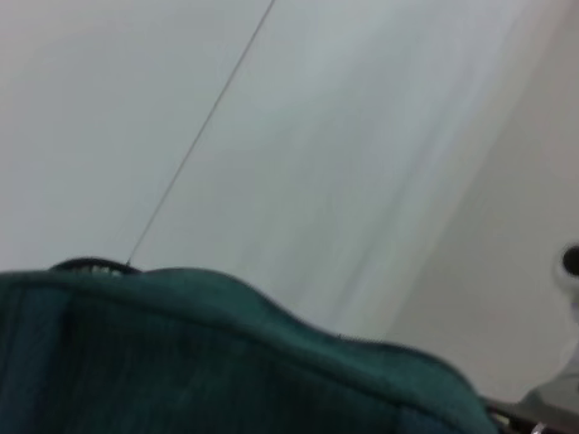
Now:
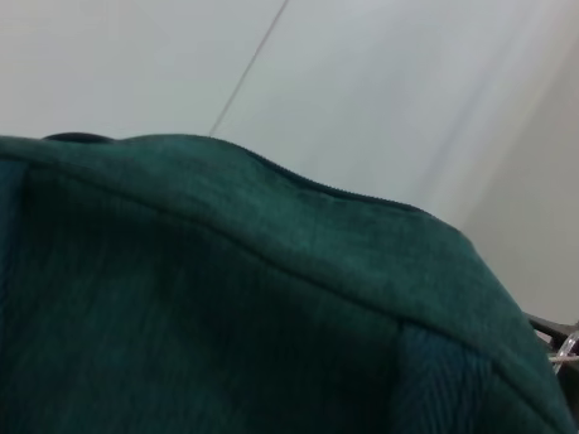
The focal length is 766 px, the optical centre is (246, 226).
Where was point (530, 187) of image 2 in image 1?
[480, 234]
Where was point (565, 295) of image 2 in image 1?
[519, 339]
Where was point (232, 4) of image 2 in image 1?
[178, 81]
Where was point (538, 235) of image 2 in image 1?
[489, 281]
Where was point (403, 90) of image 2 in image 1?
[348, 149]
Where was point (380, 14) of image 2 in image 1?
[321, 82]
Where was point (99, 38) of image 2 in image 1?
[50, 118]
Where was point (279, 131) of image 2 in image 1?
[229, 194]
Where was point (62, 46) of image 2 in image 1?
[14, 127]
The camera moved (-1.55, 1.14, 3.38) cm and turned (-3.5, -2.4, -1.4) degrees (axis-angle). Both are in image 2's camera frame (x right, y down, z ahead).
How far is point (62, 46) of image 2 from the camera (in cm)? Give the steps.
In image 1: (14, 127)
Lens distortion: small
With the camera's turn undone = (14, 127) rotated by (3.5, 2.4, 1.4) degrees = (50, 75)
Parallax in y = 75 - 46 = 29 px
Pixels from centre = 75 - 226 = -151 px
Depth = (focal length × move down - pixels from centre × move ahead) / parallax = (766 × 1.14 - (-151) × 3.38) / 29 = (873.24 - (-510.38)) / 29 = 1383.62 / 29 = 47.7 cm
